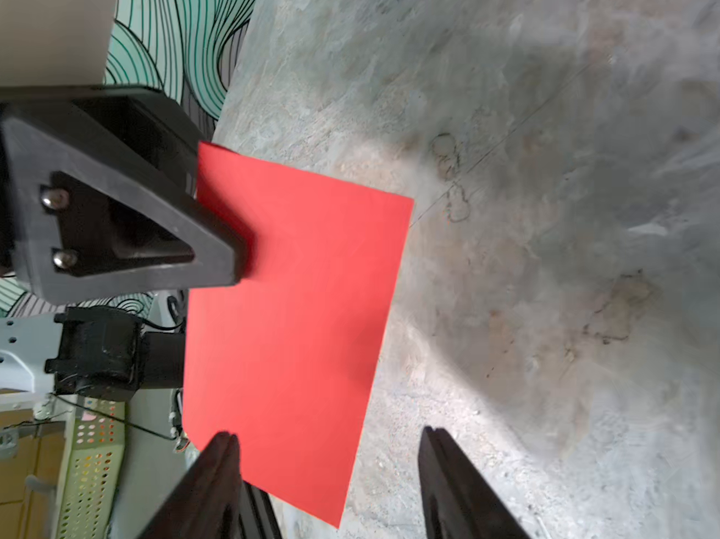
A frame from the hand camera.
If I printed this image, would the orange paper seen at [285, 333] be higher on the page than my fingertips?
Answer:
Yes.
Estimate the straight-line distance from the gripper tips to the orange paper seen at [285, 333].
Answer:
Approximately 4.5cm.
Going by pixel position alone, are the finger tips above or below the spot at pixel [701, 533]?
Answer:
Above.
